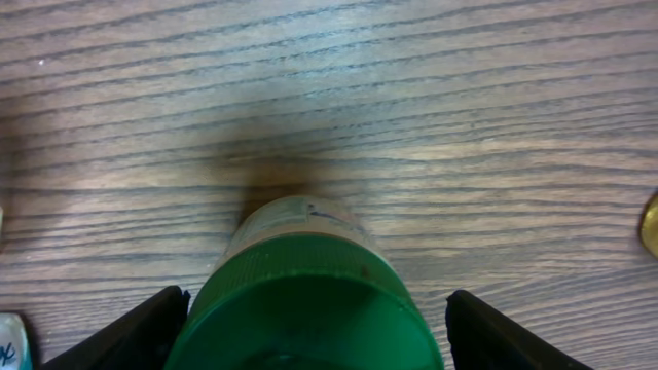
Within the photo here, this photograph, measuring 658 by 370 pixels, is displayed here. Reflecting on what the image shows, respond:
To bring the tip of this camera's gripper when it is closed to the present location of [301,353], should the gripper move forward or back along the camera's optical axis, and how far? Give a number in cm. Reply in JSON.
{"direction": "back", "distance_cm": 2.6}

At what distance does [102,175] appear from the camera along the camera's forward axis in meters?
0.143

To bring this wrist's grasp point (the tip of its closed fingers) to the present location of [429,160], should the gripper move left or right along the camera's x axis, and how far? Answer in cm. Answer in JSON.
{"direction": "right", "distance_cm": 4.8}

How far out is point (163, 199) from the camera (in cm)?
14.7

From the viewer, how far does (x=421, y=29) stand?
0.479 ft

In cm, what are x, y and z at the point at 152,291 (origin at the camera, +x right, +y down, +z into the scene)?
(-8.0, 5.0, 15.3)

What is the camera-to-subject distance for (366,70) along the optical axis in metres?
0.146

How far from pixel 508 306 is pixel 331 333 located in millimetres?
141

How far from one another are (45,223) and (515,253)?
8.64 inches

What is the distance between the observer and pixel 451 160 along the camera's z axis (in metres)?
0.156

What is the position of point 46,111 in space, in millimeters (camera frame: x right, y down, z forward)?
(-116, -30, 137)

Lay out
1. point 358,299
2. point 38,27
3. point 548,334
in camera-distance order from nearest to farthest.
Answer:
point 358,299 < point 38,27 < point 548,334

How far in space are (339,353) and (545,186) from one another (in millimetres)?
144

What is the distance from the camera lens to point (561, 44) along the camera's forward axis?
0.153 m

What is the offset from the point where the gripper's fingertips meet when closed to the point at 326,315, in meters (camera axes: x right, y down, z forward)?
(0.000, -0.007, -0.025)

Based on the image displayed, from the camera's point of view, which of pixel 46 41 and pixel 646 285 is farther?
pixel 646 285

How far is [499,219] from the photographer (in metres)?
0.163

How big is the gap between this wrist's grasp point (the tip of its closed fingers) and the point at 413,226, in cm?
7.8

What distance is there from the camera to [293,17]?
0.141 meters

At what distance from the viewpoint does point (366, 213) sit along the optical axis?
156 mm

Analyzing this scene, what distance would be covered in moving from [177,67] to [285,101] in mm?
47

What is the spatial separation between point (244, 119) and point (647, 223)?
20.7 cm

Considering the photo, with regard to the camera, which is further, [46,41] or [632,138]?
[632,138]

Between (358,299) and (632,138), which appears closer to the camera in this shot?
(358,299)

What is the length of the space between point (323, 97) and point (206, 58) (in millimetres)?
52

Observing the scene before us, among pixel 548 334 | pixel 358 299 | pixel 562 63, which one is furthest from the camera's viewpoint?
pixel 548 334

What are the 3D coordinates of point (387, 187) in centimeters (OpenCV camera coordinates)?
(2.8, 0.2, 15.5)
